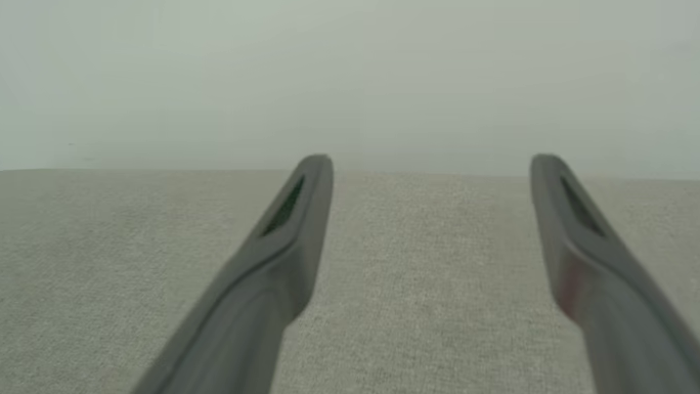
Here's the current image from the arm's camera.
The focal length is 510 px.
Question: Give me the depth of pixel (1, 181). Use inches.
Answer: 24.7 in

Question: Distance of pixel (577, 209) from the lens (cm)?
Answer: 8.8 cm

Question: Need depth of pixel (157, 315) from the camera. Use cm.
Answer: 36.0 cm

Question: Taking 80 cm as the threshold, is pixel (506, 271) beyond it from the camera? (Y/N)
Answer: N

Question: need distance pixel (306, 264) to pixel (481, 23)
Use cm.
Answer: 54.3 cm

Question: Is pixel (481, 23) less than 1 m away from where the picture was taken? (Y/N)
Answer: Y

